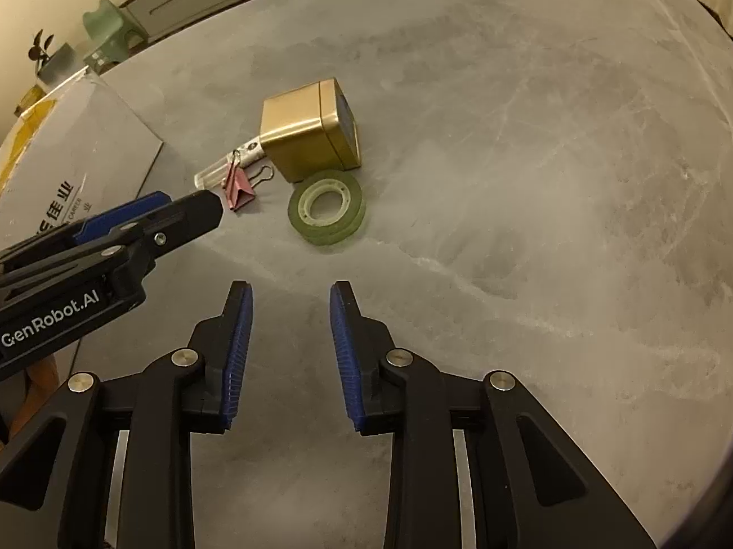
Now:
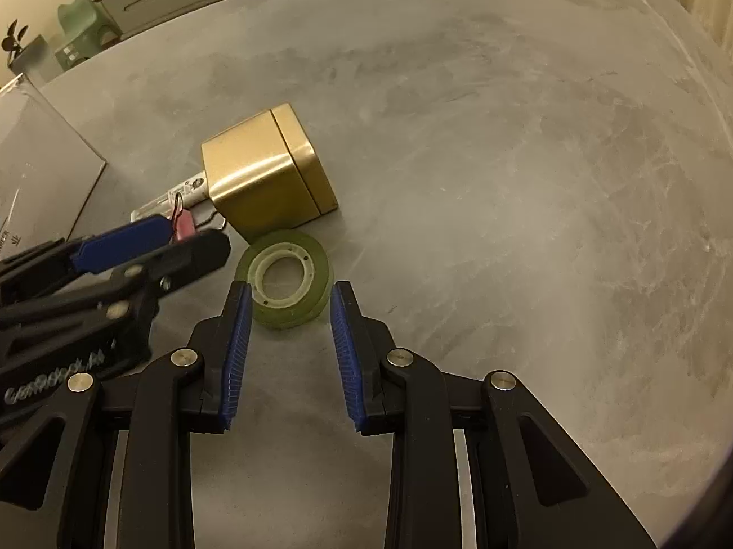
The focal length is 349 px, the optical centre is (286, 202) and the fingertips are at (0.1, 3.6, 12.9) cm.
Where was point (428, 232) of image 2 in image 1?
[440, 166]
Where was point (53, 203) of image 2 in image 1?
[119, 174]
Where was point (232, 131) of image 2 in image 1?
[285, 95]
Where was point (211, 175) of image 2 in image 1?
[270, 126]
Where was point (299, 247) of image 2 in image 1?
[338, 181]
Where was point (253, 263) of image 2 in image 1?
[302, 197]
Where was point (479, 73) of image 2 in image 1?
[479, 47]
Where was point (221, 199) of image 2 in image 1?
[276, 142]
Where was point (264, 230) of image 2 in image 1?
[311, 171]
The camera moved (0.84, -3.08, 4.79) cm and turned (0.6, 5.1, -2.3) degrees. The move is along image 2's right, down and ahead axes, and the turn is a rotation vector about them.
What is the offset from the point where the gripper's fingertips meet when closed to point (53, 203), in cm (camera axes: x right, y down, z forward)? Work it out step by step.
In image 1: (119, 174)
Lens distortion: too large to triangulate
Depth by eye: about 24.1 cm
Right of the camera: about -19.3 cm
Down from the camera: about 0.1 cm
Offset = (right, down, depth) - fingertips = (-19.3, 0.1, 24.1) - (0.1, 3.6, 12.9) = (-19.4, -3.5, 11.2) cm
Would the fingertips close on that exact spot? no
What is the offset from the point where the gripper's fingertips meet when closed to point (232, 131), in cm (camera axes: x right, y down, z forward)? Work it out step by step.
In image 1: (285, 95)
Lens distortion: too large to triangulate
Depth by eye: about 17.2 cm
Right of the camera: about -2.8 cm
Down from the camera: about -3.6 cm
Offset = (right, down, depth) - fingertips = (-2.8, -3.6, 17.2) - (0.1, 3.6, 12.9) = (-2.9, -7.2, 4.3) cm
Would the fingertips close on that exact spot? no
